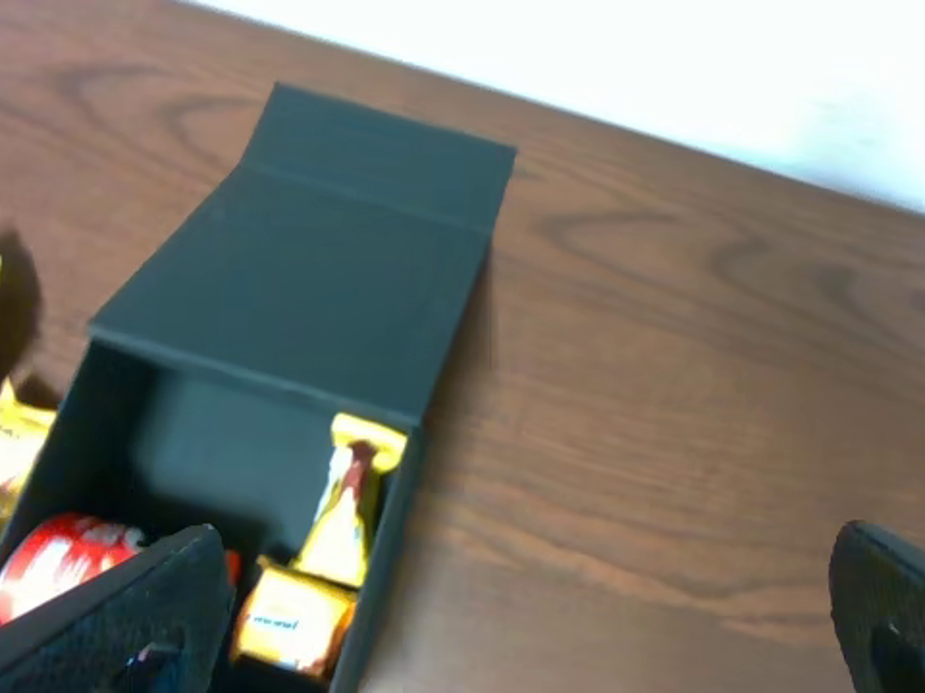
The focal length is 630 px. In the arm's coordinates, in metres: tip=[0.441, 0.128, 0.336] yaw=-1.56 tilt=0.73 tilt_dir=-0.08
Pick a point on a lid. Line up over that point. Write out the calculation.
Lid: pixel (326, 260)
Going straight down, the gripper lands at: (483, 543)
Error right in the picture ~ -0.112 m
Error up in the picture ~ 0.186 m
Picture right, in the arm's axes = (cos(yaw), sin(yaw)) = (cos(-1.56), sin(-1.56)) = (0.011, -1.000)
Picture up, in the arm's axes = (-sin(yaw), cos(yaw)) = (1.000, 0.011)
Move = error right * picture right + error up * picture up = -0.112 * (0.011, -1.000) + 0.186 * (1.000, 0.011) = (0.185, 0.114) m
Target = tip + move = (0.441, 0.128) + (0.185, 0.114) = (0.626, 0.242) m
Length of the move = sqrt(0.185**2 + 0.114**2) = 0.217 m
Lined up already (within 0.02 m)? 0.217 >= 0.02, so no
